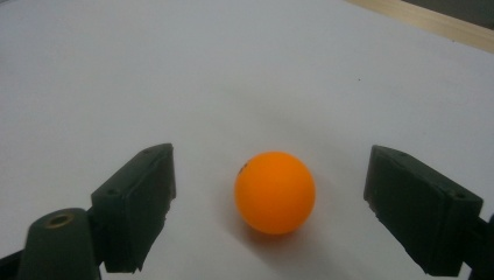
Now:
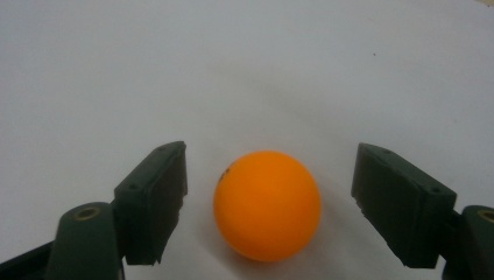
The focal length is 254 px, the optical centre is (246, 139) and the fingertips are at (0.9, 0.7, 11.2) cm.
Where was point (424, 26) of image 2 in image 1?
[401, 57]
